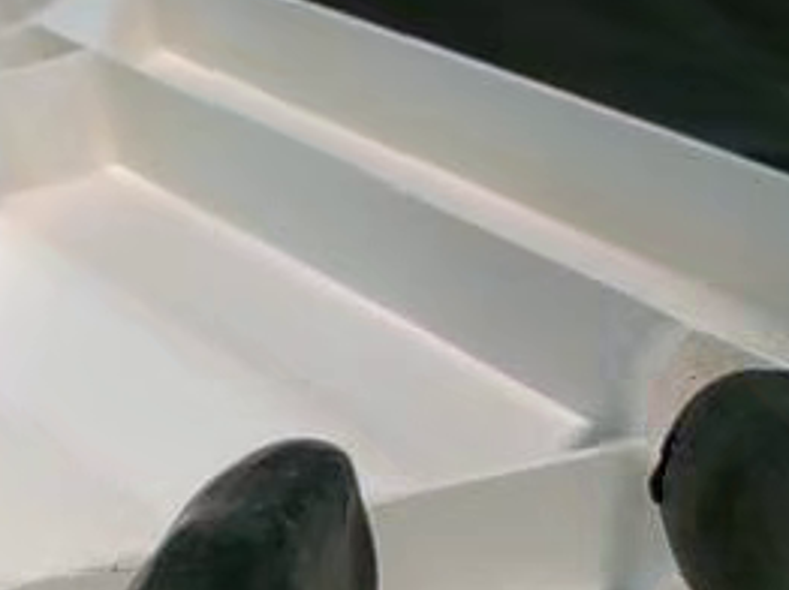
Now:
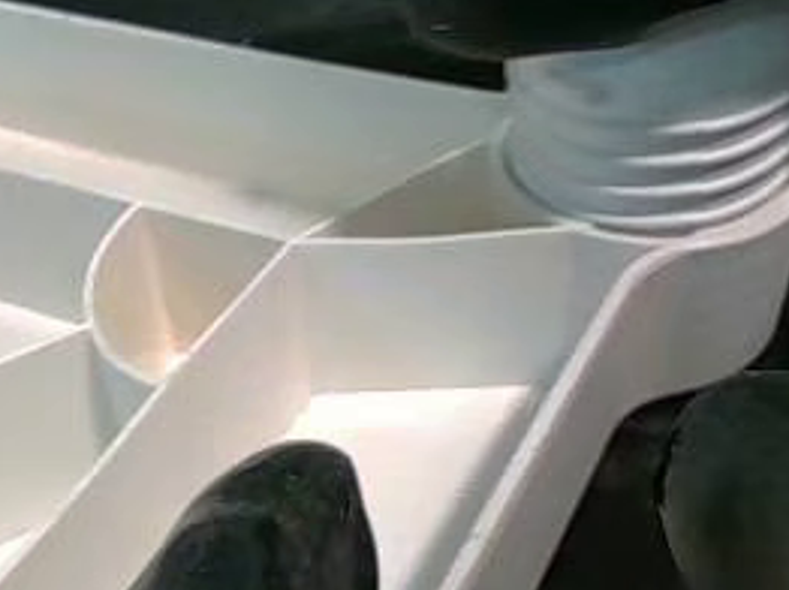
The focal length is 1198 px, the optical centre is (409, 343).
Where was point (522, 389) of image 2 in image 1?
out of view
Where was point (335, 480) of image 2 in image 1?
on the gripper
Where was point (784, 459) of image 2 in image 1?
on the gripper
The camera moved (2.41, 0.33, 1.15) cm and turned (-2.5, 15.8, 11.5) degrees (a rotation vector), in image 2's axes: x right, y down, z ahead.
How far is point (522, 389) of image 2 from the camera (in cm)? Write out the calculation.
Match in image 1: out of view, so can't triangulate
Estimated depth: about 17.5 cm
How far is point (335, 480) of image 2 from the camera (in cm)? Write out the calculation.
Match in image 1: it moves with the camera, so can't triangulate
Estimated depth: about 9.3 cm
